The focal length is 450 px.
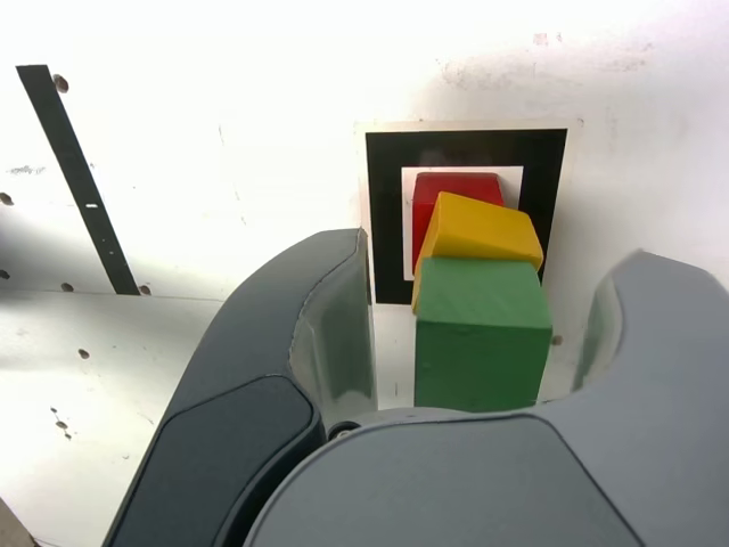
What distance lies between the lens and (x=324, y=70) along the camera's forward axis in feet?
0.704

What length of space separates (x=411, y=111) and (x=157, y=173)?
0.152 metres

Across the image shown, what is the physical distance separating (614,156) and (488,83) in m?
0.071

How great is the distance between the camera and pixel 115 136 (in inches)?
9.92

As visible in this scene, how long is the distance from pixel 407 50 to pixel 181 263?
191 millimetres

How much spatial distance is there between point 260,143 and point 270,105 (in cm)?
2.1

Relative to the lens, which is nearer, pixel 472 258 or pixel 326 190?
pixel 472 258

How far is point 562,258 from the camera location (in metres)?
0.243

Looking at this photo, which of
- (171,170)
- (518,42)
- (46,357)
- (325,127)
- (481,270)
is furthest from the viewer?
(46,357)

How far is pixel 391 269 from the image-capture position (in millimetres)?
267

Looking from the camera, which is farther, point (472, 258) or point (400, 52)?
point (400, 52)

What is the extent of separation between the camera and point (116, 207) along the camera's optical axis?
278mm

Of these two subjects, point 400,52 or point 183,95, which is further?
point 183,95

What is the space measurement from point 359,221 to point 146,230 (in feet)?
0.458

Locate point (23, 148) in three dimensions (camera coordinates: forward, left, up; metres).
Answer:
(0.267, 0.205, 0.076)

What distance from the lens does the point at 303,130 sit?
23.2 centimetres

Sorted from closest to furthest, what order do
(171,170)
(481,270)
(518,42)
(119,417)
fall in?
1. (481,270)
2. (518,42)
3. (171,170)
4. (119,417)

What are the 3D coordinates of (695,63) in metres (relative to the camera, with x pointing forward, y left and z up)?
(0.187, -0.142, 0.089)

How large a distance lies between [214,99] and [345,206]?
0.088m

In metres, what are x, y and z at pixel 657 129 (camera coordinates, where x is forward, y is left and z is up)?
(0.202, -0.136, 0.067)

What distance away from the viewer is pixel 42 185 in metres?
0.279

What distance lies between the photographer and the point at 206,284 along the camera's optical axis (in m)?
0.297

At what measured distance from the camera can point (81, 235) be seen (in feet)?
0.966
